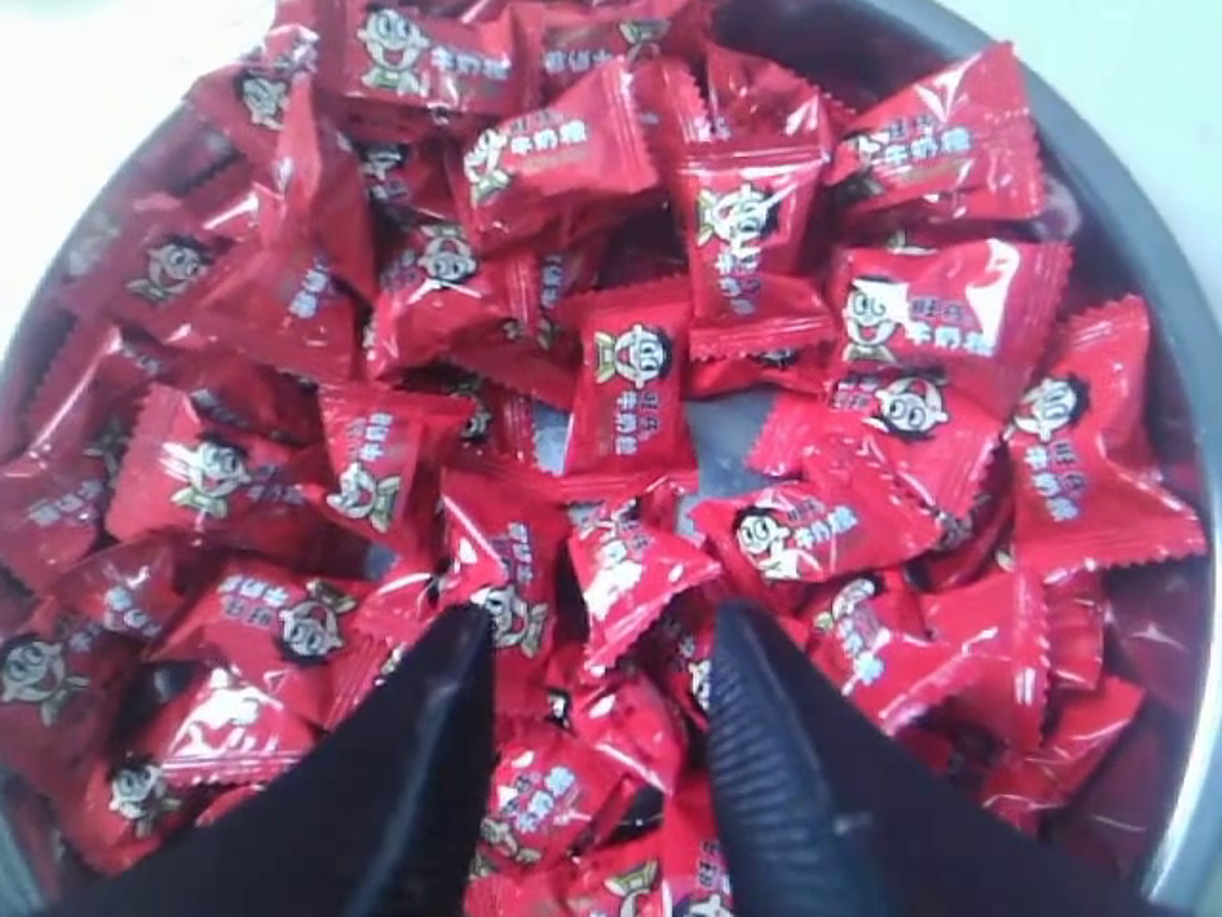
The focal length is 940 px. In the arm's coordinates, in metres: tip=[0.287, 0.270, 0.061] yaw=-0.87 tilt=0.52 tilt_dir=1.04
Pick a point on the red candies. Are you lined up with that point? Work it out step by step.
Red candies: pixel (631, 383)
Going straight down, the gripper lands at: (642, 637)
Error right in the image ≈ -0.005 m
Error up in the image ≈ 0.048 m
Image right, in the arm's axes = (cos(yaw), sin(yaw)) = (cos(-0.87), sin(-0.87)) = (0.645, -0.764)
Image up, in the arm's axes = (-sin(yaw), cos(yaw)) = (0.764, 0.645)
Move = error right · image right + error up · image up = -0.005 · (0.645, -0.764) + 0.048 · (0.764, 0.645) = (0.033, 0.035) m
Target = tip + move = (0.287, 0.270) + (0.033, 0.035) = (0.320, 0.305) m
Distance to move = √(0.033² + 0.035²) = 0.048 m
Lined up (within 0.02 m)? 0.048 ≥ 0.02, so no
